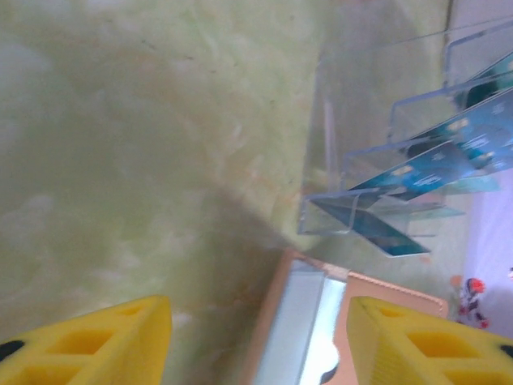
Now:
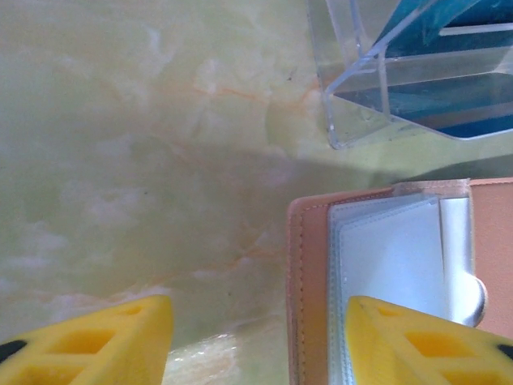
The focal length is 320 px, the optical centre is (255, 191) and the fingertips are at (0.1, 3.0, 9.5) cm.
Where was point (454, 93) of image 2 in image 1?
[377, 226]
